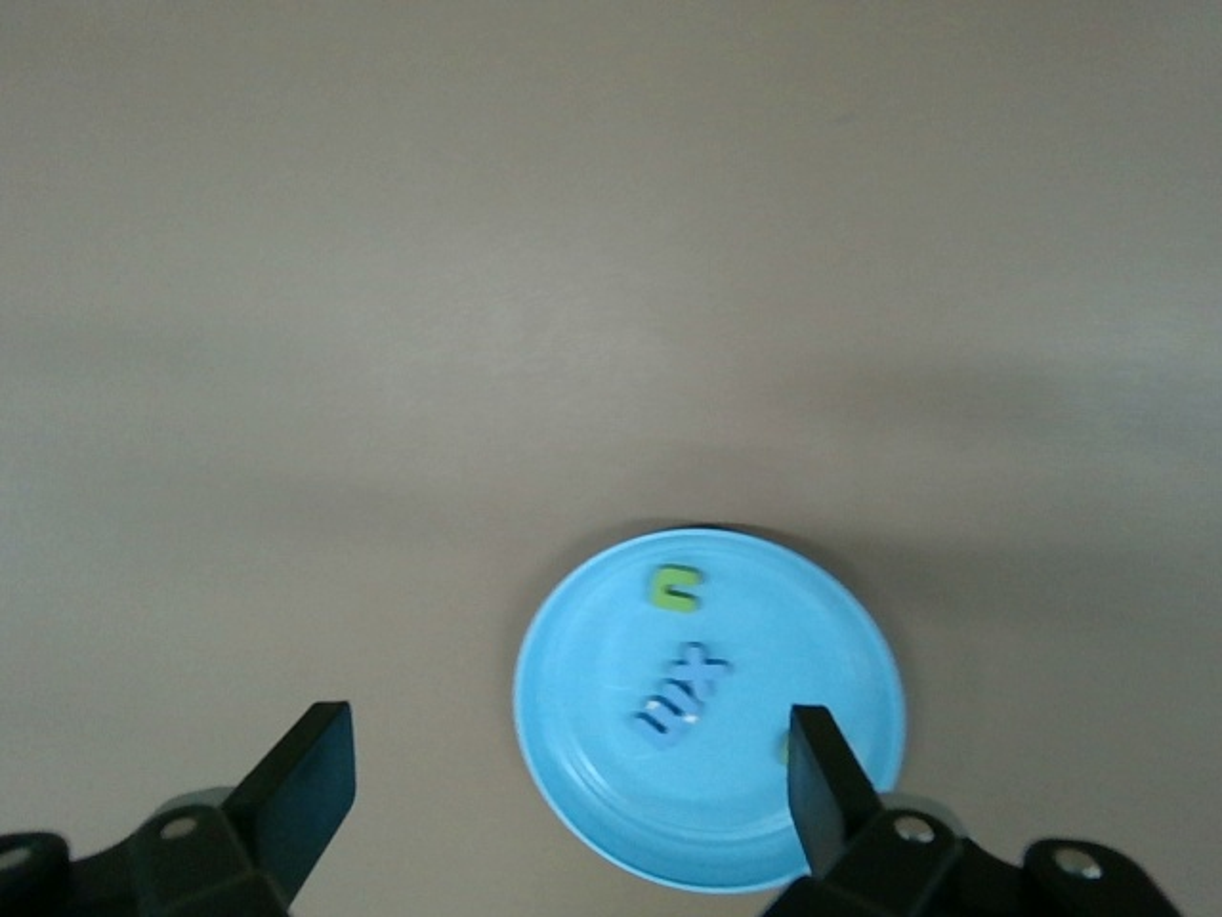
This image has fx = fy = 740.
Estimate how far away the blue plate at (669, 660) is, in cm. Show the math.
Physical span ≈ 19.6 cm
Opposite edges: (576, 832), (833, 581)
Apparent span = sqrt((833 - 576)^2 + (832 - 581)^2) = 359 px
Distance from the camera = focal length * physical span / apparent span = 740 * 19.6 / 359 = 40.4 cm
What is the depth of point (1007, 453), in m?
0.365
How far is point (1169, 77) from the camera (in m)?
0.334
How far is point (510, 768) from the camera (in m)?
0.433
